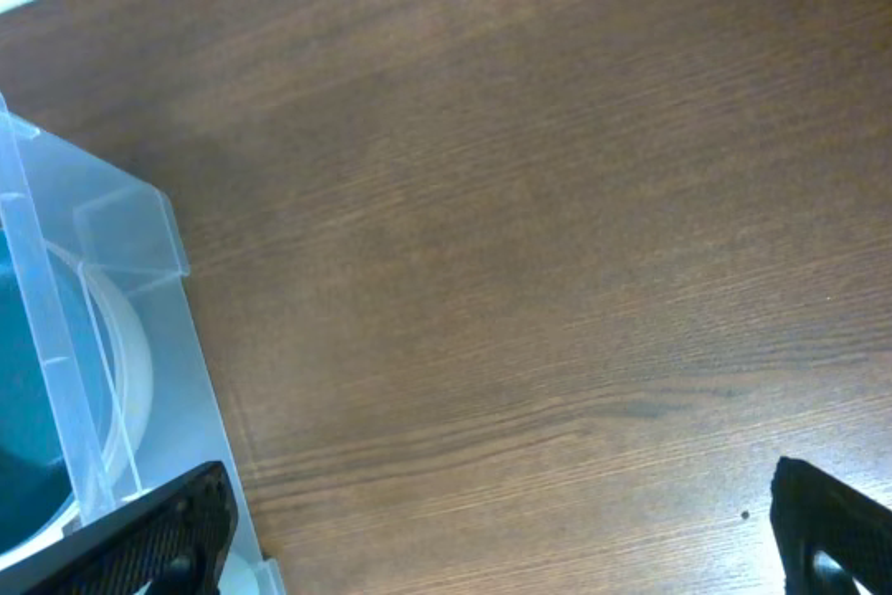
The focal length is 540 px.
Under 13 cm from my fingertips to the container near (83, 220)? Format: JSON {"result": false}
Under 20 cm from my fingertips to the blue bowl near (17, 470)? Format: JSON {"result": false}
